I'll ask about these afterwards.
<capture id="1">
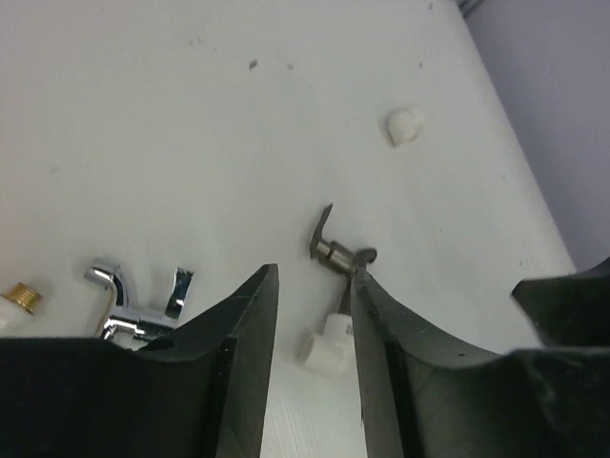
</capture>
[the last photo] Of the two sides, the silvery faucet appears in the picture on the left.
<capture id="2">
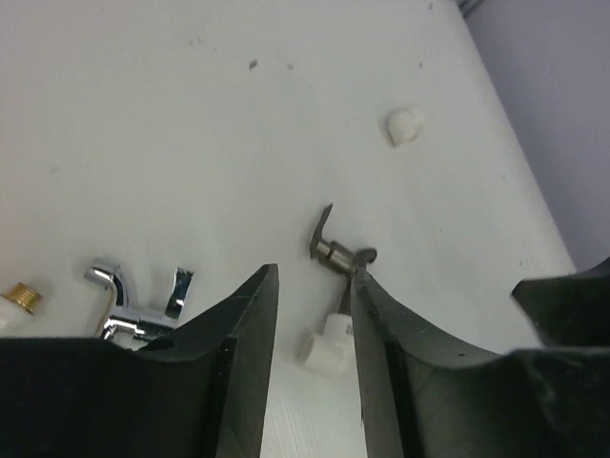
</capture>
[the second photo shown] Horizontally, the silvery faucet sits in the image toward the left.
